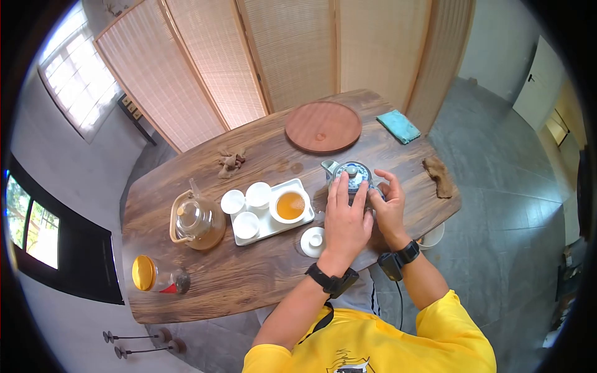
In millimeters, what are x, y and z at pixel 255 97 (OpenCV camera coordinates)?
(-260, -553, 979)

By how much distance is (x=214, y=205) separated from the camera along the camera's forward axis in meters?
0.452

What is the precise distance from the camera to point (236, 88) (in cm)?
96.8

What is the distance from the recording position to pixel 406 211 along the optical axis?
44.1 cm

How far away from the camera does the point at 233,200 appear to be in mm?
453

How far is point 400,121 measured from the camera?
570 mm

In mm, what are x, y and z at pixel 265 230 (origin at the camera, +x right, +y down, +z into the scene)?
(-87, 90, 460)

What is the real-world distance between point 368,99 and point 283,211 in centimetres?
55.4

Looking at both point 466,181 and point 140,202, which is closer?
point 140,202

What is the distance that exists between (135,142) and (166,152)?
45.3 cm

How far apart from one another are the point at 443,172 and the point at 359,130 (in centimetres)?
30.0

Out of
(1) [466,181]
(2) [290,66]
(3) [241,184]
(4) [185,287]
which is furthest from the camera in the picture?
(1) [466,181]

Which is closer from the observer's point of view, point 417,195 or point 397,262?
point 397,262

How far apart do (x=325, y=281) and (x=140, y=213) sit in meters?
0.702

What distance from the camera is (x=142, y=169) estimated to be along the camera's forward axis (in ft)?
5.571

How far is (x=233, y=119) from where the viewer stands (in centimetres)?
126.7

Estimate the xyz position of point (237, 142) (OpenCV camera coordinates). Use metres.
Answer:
(-0.217, -0.177, 0.620)

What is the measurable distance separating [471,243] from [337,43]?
5.042ft

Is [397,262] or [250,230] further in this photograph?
[250,230]

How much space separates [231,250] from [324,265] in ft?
0.839

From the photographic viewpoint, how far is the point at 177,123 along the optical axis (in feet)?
3.906

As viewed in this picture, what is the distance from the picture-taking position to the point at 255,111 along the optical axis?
1084mm

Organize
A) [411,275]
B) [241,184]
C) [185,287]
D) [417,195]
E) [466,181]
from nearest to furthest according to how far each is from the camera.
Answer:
[411,275], [185,287], [417,195], [241,184], [466,181]
